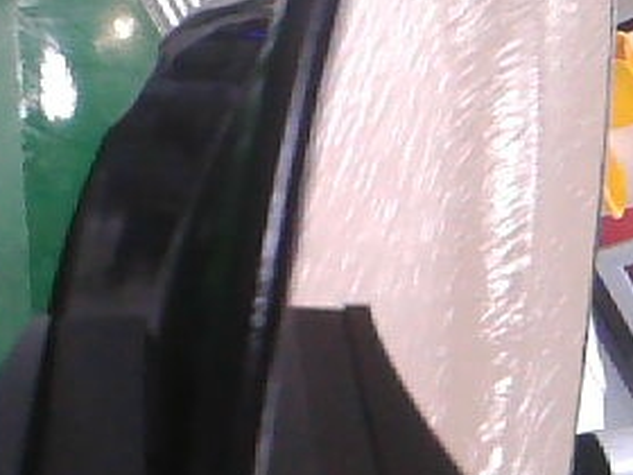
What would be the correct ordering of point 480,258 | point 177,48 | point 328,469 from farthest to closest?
1. point 480,258
2. point 177,48
3. point 328,469

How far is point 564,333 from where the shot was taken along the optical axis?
0.868ft

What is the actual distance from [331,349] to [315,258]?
8.0 cm

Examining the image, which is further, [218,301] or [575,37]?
[575,37]

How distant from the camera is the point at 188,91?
0.550 feet

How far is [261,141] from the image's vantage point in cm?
9.9

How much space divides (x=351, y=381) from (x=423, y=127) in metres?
0.12

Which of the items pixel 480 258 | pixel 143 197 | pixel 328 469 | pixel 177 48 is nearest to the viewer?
pixel 328 469

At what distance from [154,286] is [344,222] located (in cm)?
8.3

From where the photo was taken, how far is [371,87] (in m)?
0.19

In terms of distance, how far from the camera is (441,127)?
0.727 ft

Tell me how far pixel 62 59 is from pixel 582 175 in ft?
1.09

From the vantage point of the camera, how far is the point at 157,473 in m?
0.10

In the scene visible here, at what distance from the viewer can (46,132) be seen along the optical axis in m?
0.51

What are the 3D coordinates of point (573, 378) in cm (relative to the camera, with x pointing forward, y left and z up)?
(26.8, -5.8, -3.1)

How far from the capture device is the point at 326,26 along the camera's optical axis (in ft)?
0.33

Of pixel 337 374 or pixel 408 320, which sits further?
pixel 408 320

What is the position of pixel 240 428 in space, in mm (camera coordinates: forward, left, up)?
(94, 6, -16)

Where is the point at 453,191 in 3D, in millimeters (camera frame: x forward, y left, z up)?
(230, -27, 10)

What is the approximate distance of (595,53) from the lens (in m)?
0.26

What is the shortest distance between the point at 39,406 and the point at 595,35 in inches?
7.42

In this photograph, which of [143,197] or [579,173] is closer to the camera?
[143,197]
